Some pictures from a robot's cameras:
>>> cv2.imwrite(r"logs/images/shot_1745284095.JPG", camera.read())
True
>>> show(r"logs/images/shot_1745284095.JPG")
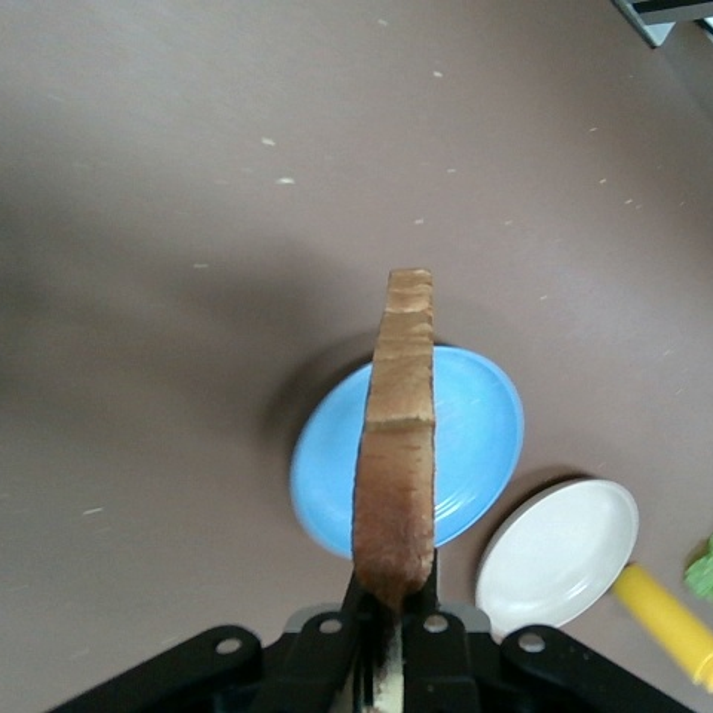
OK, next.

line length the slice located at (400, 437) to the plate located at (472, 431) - 0.38 metres
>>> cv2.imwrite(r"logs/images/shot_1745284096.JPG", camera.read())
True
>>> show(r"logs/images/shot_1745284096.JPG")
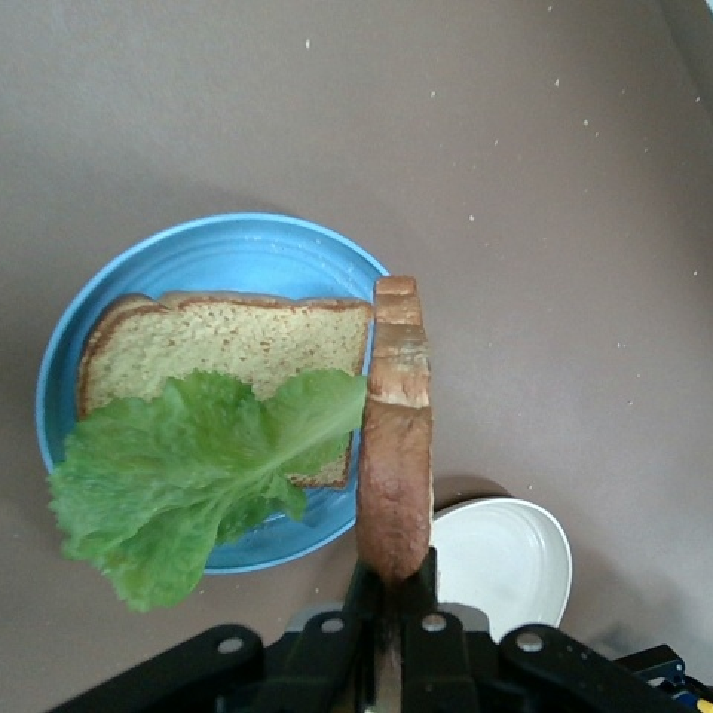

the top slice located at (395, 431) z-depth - 0.14 metres
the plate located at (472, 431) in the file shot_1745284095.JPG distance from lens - 0.50 metres
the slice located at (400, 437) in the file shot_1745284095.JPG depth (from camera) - 0.13 metres
